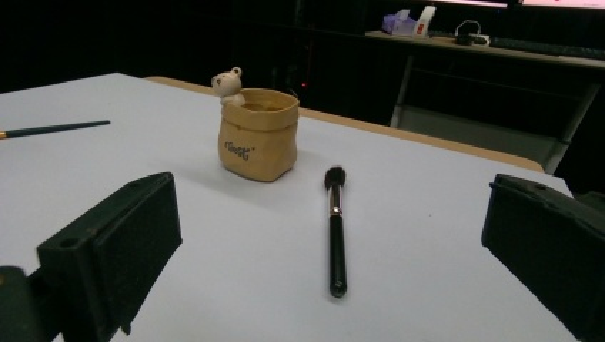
### Find a tan pouch-shaped holder. Give the pixel, then the depth in m.
257,134, 0.292 m

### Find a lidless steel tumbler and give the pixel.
I don't see the lidless steel tumbler anywhere in the frame.

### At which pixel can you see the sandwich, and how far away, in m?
The camera can't see the sandwich from here.

### please estimate depth for the white table near 236,284
Report lengths in m.
0.208 m

### Q: distance between the spot at pixel 141,315 and the spot at pixel 347,144 in m?
0.310 m

